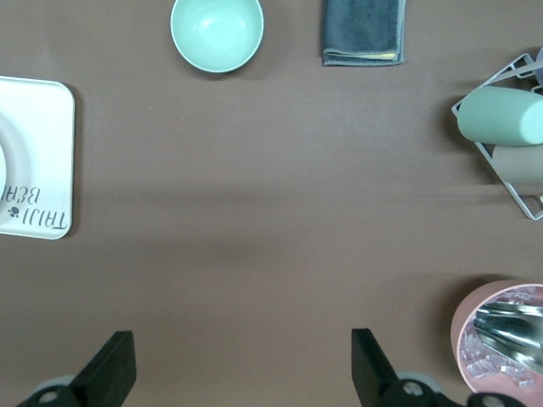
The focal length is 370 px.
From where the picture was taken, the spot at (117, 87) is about 59.6cm away.
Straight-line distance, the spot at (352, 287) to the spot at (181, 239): 30.2cm.
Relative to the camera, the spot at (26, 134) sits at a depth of 61.2cm.
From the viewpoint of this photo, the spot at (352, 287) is 62.5cm away.
